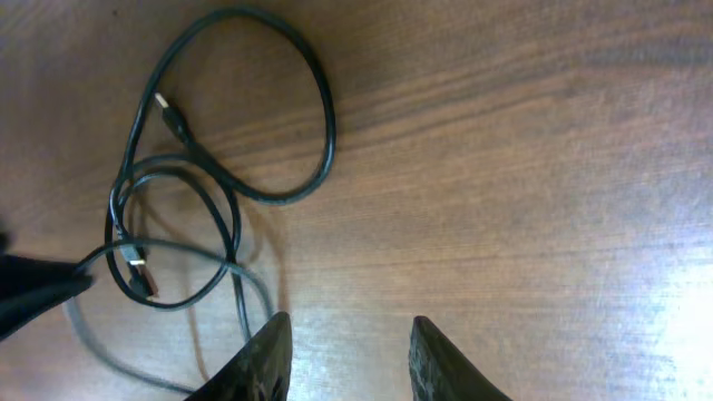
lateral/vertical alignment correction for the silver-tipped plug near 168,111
133 millimeters left; 22 millimeters up
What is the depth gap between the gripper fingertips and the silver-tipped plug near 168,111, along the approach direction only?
186 millimeters
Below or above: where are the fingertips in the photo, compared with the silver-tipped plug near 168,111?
below
